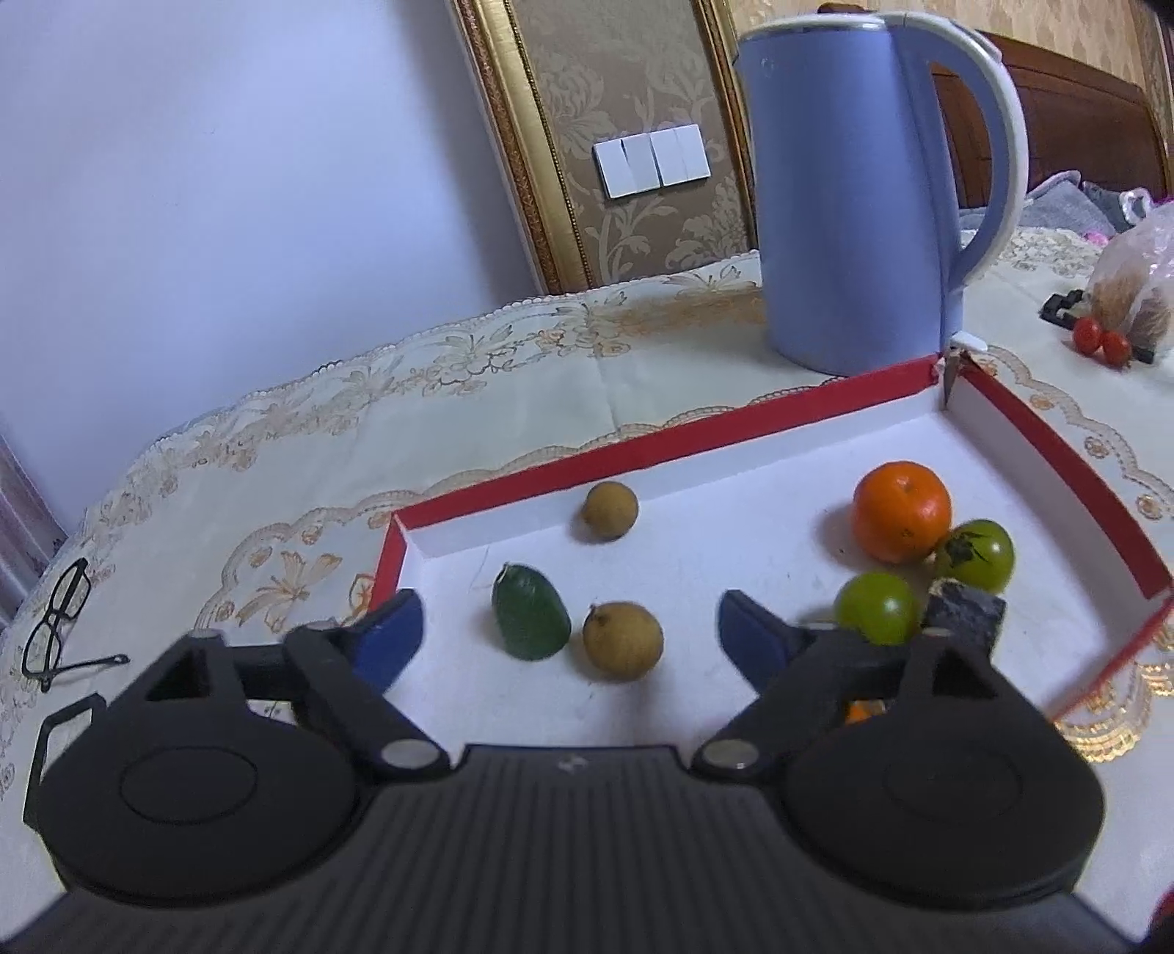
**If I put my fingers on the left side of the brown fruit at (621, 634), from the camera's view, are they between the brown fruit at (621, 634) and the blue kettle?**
no

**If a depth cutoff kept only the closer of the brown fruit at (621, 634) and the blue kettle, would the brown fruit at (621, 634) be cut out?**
no

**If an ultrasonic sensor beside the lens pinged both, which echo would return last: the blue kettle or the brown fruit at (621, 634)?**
the blue kettle

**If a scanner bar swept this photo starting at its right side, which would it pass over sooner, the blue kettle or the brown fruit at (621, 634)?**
the blue kettle

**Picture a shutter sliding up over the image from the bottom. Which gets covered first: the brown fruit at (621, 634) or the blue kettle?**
the brown fruit

